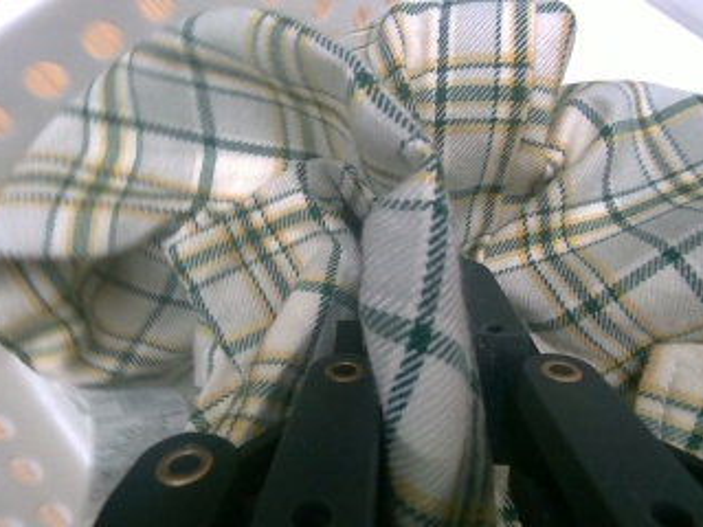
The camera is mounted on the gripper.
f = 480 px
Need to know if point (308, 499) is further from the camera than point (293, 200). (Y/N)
N
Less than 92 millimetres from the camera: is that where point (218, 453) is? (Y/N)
Y
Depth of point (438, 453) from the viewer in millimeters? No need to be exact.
64
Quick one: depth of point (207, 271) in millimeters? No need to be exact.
104
